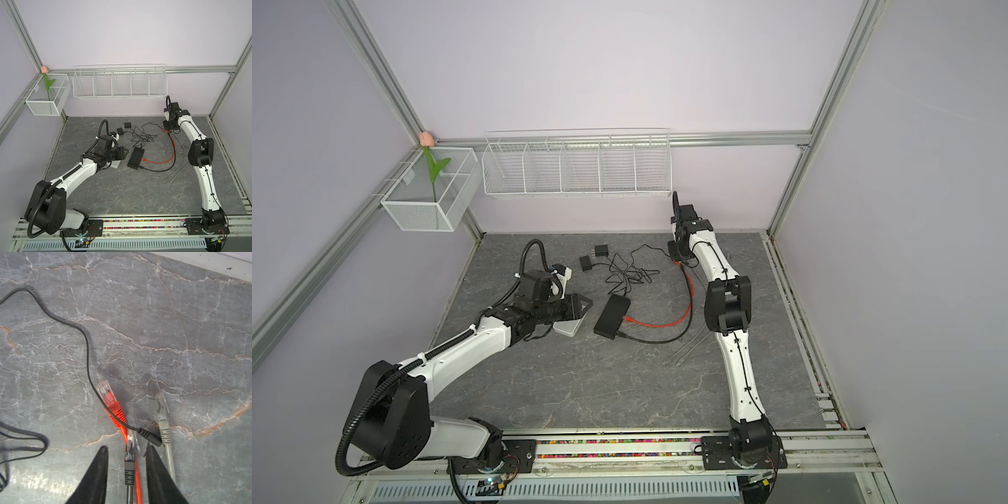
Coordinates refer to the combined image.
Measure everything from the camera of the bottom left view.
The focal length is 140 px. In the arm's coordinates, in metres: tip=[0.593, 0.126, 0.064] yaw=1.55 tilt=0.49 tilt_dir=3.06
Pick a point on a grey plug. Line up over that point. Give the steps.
Grey plug: pixel (162, 409)
Going straight down, the gripper lands at: (123, 429)
Offset right in the picture ≈ 0.039 m
Offset up in the picture ≈ 0.018 m
Picture right, in the arm's axes = (cos(yaw), sin(yaw)) = (cos(1.55), sin(1.55)) = (0.021, 1.000)
Picture up, in the arm's axes = (-sin(yaw), cos(yaw)) = (-1.000, 0.021)
Move = offset right × picture right + offset up × picture up = 0.039 × (0.021, 1.000) + 0.018 × (-1.000, 0.021) = (-0.017, 0.039) m
Target = tip + move = (0.593, 0.126) + (-0.017, 0.039) = (0.576, 0.165) m
Length of the move = √((-0.017)² + 0.039²) = 0.043 m
Lined up already (within 0.02 m)? 0.043 ≥ 0.02, so no
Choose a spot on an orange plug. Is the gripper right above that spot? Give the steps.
Orange plug: pixel (108, 396)
Going straight down, the gripper lands at: (123, 429)
Offset right in the picture ≈ -0.015 m
Offset up in the picture ≈ 0.031 m
Picture right, in the arm's axes = (cos(yaw), sin(yaw)) = (cos(1.55), sin(1.55)) = (0.021, 1.000)
Picture up, in the arm's axes = (-sin(yaw), cos(yaw)) = (-1.000, 0.021)
Move = offset right × picture right + offset up × picture up = -0.015 × (0.021, 1.000) + 0.031 × (-1.000, 0.021) = (-0.031, -0.014) m
Target = tip + move = (0.593, 0.126) + (-0.031, -0.014) = (0.562, 0.112) m
Length of the move = √((-0.031)² + (-0.014)²) = 0.034 m
Lined up (within 0.02 m)? 0.034 ≥ 0.02, so no
